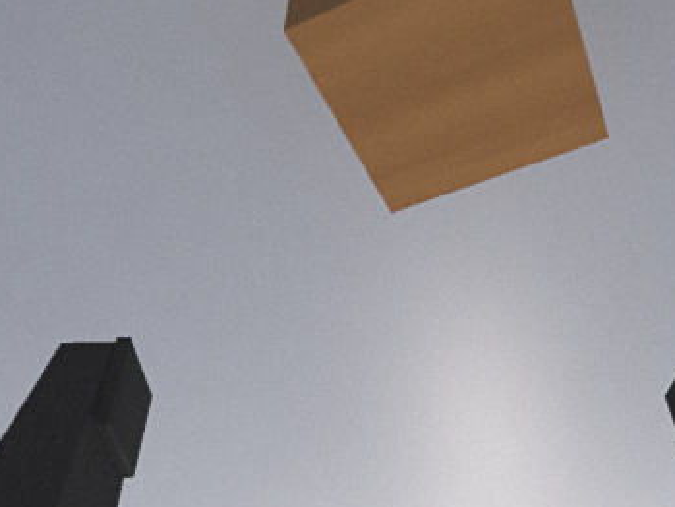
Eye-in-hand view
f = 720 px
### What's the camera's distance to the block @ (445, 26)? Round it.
around 0.09 meters

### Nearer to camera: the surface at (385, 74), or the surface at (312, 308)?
the surface at (385, 74)

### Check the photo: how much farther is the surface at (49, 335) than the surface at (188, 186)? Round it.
around 0.04 meters

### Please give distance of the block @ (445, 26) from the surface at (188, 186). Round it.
around 0.08 meters

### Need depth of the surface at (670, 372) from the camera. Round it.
around 0.20 meters

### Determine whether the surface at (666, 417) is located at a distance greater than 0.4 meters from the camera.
no

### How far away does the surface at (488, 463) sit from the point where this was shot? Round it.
around 0.24 meters

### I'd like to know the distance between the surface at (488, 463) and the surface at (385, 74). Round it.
around 0.18 meters

